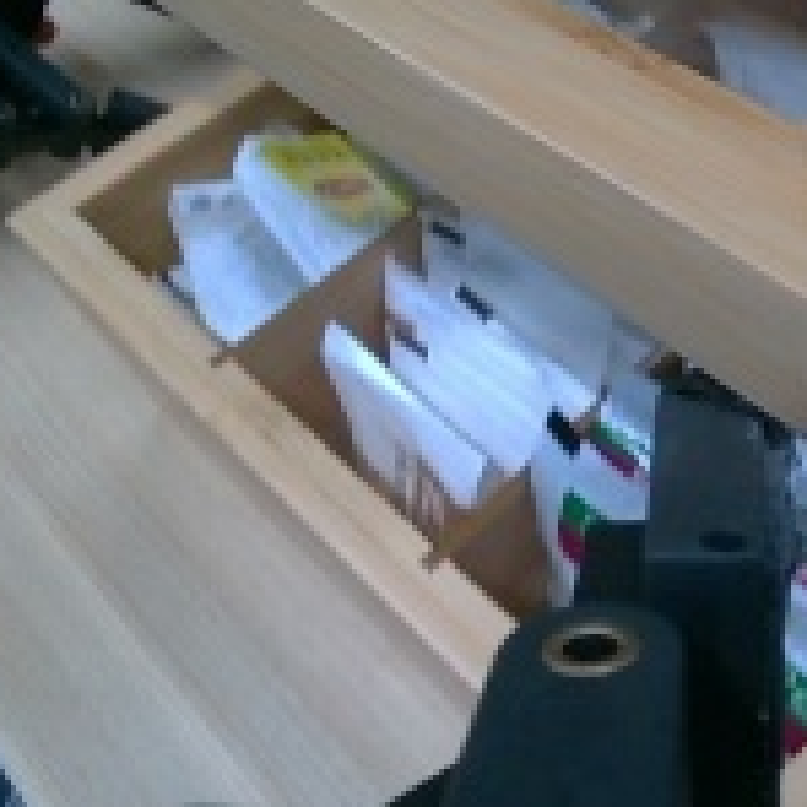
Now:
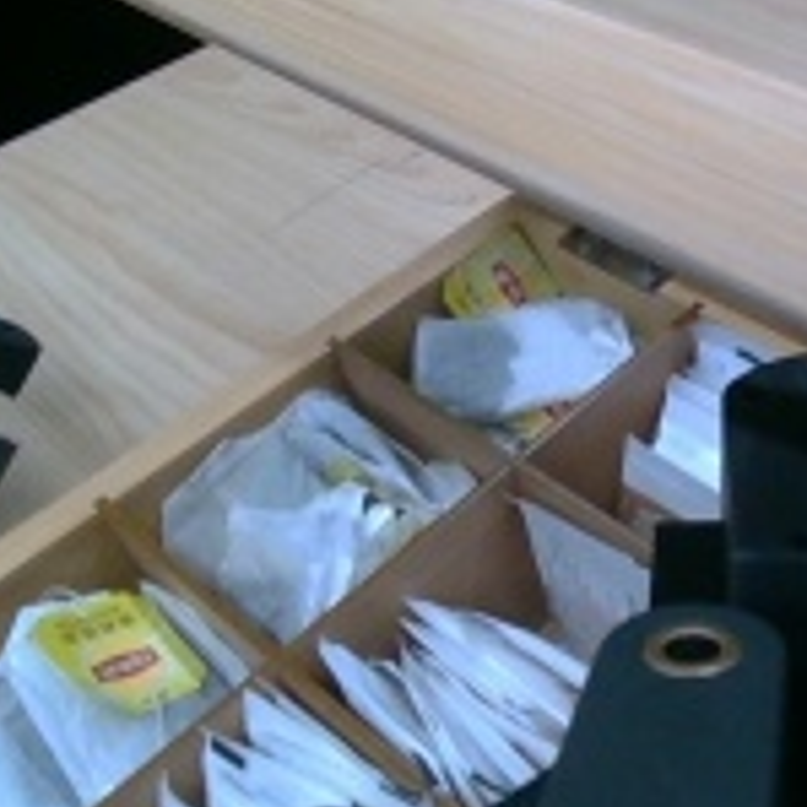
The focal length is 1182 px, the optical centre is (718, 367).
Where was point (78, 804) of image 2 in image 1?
[308, 283]
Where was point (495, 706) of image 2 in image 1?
hidden
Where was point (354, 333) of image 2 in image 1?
out of view
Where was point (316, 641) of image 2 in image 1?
hidden
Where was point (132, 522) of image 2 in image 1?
hidden
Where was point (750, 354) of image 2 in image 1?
out of view
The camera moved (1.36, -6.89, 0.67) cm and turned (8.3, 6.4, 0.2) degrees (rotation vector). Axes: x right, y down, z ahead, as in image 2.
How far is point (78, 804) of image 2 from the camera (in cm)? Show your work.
In image 1: (308, 283)
Lens distortion: small
With the camera's turn undone = (308, 283) rotated by (-8.3, -6.4, -0.2) degrees = (153, 457)
Parallax in y = 457 - 804 = -347 px
Pixels from centre = 457 - 367 = 90 px
Depth = (focal length * move down - pixels from centre * move ahead) / parallax = (1182 * (-6.89) - 90 * 0.67) / (-347) = (-8143.98 - 60.3) / (-347) = -8204.28 / (-347) = 23.6 cm
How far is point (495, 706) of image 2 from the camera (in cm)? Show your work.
In image 1: hidden, so can't triangulate
Depth ~ 24.4 cm
